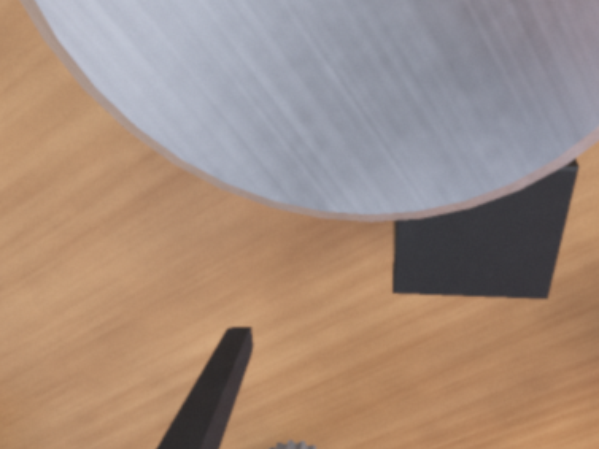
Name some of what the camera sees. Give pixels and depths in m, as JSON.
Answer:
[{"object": "block", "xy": [488, 245], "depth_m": 0.164}]

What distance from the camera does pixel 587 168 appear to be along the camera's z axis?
0.637 feet

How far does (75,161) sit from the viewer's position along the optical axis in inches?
8.53

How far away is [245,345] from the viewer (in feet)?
0.447

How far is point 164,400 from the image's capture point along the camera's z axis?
28.2 centimetres

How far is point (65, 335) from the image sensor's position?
26.5 cm

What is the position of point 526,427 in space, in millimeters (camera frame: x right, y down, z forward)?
(95, 85, 269)

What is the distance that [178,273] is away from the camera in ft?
0.787

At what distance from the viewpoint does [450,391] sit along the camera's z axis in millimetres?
261

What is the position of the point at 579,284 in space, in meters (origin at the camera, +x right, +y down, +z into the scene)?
(0.097, 0.021, 0.221)

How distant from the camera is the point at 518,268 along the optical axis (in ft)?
0.549
